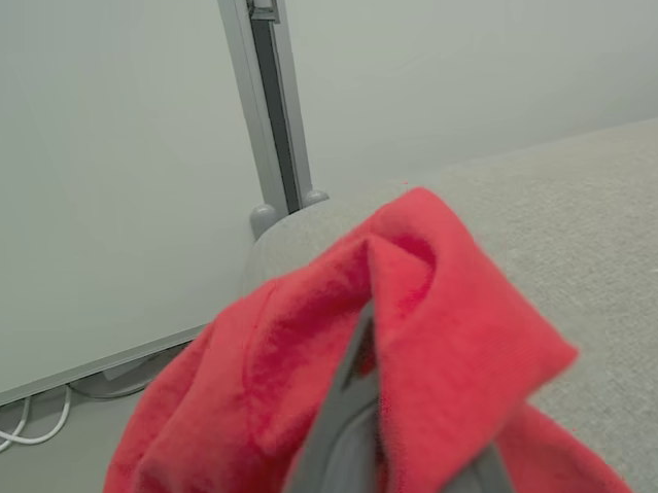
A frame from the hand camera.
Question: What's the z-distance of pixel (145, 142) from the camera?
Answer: That's 651 mm.

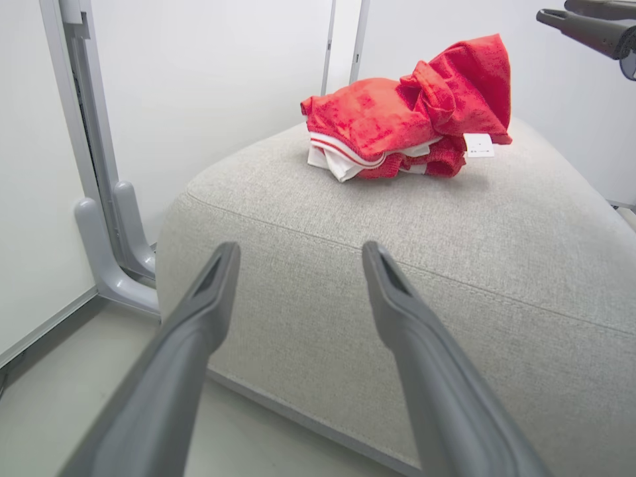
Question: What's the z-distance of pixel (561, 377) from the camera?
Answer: That's 242 mm.

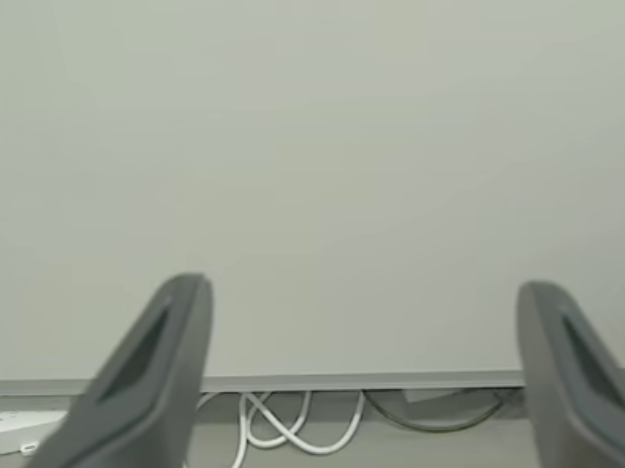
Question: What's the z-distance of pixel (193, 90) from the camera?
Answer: That's 677 mm.

